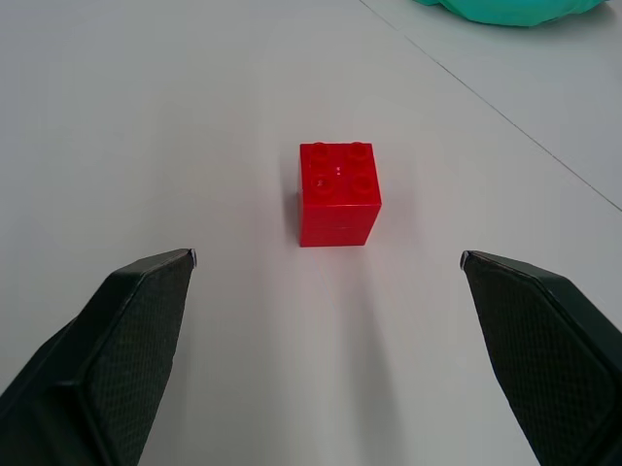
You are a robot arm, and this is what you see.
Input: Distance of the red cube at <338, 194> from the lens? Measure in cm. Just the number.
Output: 14.5
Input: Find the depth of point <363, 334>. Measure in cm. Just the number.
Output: 15.6
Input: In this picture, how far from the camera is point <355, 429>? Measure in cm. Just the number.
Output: 13.8
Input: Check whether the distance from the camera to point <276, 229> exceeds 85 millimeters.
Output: Yes.
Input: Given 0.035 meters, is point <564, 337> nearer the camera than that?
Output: No.
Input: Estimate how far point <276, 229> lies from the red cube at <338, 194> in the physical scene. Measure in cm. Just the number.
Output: 4.4
